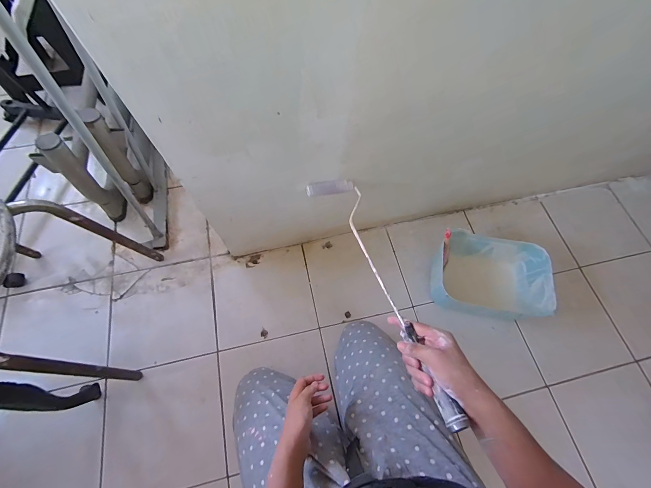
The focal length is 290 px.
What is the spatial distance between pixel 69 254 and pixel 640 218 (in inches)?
81.95

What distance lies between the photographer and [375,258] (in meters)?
1.028

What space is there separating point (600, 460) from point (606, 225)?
80.0cm

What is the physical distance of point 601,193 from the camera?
3.813 feet

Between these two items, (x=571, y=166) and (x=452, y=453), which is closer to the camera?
(x=452, y=453)

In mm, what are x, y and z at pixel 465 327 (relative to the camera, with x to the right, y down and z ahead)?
(435, 261, 907)

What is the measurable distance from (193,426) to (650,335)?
1.506m

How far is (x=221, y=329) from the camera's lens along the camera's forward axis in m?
0.878

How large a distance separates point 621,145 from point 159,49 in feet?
4.612

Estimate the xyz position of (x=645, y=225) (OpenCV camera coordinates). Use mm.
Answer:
(1238, -71, 1129)

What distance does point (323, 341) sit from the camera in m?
0.879

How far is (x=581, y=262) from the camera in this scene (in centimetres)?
104.8

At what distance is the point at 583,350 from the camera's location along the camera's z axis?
952 millimetres

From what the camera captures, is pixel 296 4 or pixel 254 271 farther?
pixel 254 271

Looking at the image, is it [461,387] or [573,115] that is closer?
[461,387]

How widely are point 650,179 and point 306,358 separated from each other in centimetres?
153.9

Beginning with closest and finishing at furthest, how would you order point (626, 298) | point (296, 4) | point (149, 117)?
point (296, 4)
point (149, 117)
point (626, 298)

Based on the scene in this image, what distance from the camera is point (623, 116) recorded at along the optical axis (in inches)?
37.05

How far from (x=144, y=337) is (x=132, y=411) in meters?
0.196

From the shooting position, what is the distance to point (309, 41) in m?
0.405

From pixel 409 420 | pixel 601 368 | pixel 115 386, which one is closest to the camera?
pixel 409 420

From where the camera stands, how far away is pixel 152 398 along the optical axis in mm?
818

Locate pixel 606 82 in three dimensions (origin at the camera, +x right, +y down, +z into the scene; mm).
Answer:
(866, -496, 898)
